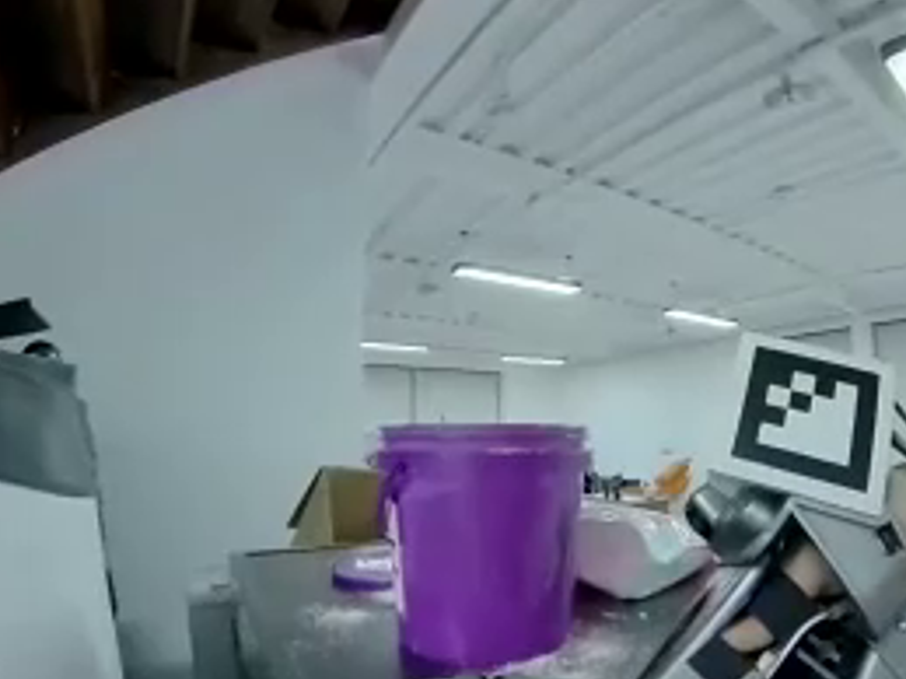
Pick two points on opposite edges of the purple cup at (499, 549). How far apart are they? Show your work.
Actual size ≈ 12.4 cm
Edges: (397, 549), (571, 549)
Apparent size = 571 − 397 = 174 px
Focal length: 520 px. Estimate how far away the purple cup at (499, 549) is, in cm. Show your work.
Distance from the camera = focal length × actual size / apparent size = 520 × 12.4 / 174 = 37.1 cm
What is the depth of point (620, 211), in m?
3.464
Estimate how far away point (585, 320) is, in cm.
506.2
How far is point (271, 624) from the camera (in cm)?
40.0
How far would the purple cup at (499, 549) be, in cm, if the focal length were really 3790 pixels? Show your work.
Distance from the camera = focal length × actual size / apparent size = 3790 × 12.4 / 174 = 270.1 cm
